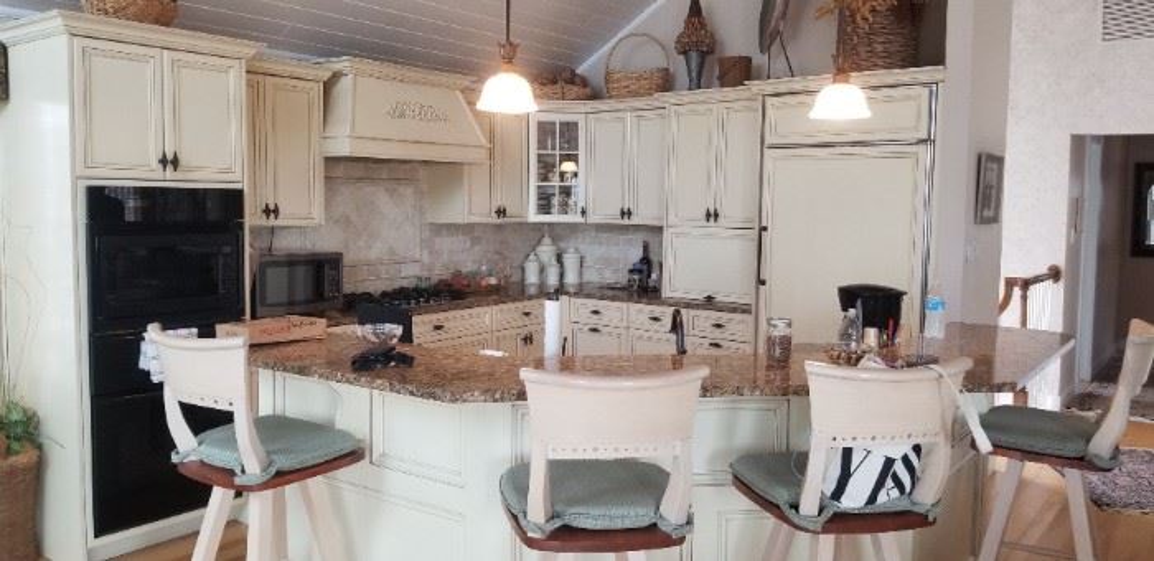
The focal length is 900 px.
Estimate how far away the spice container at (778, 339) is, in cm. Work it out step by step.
Endpoints: (778, 317), (778, 368)
Real span ≈ 15.9 cm
Apparent span = 368 - 317 = 51 px
Depth = focal length * real span / apparent span = 900 * 15.9 / 51 = 280.6 cm
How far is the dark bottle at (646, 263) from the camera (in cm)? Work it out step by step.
Endpoints: (644, 240), (647, 291)
Real span ≈ 34.3 cm
Apparent span = sqrt((647 - 644)^2 + (291 - 240)^2) = 51 px
Depth = focal length * real span / apparent span = 900 * 34.3 / 51 = 605.3 cm
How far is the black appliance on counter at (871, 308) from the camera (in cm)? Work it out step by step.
Endpoints: (837, 295), (902, 308)
Real span ≈ 23.7 cm
Apparent span = sqrt((902 - 837)^2 + (308 - 295)^2) = 66 px
Depth = focal length * real span / apparent span = 900 * 23.7 / 66 = 323.2 cm
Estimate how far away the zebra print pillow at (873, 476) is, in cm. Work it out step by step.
Endpoints: (824, 479), (919, 474)
Real span ≈ 22.9 cm
Apparent span = sqrt((919 - 824)^2 + (479 - 474)^2) = 95 px
Depth = focal length * real span / apparent span = 900 * 22.9 / 95 = 216.9 cm
